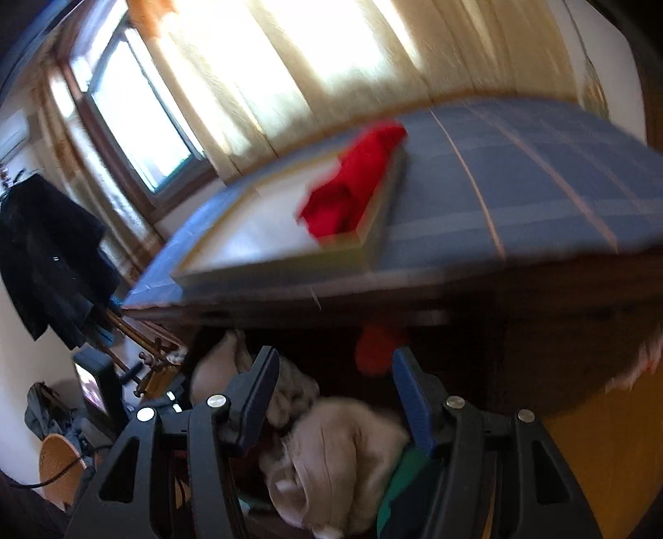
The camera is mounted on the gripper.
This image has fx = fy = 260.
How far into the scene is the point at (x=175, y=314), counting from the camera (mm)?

Depth: 362 millimeters.

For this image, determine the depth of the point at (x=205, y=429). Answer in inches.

2.4 inches.

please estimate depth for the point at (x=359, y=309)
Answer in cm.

I'd estimate 21.7 centimeters.

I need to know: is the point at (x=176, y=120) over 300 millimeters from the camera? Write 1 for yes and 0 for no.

1

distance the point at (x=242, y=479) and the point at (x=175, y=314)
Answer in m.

~0.277 meters

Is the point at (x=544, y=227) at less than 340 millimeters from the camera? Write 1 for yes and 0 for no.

1

